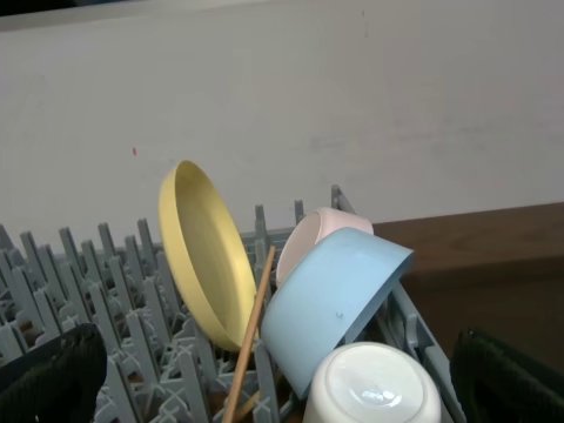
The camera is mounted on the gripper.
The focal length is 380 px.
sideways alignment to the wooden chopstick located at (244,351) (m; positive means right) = -0.021
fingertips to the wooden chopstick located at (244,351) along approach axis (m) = 0.143
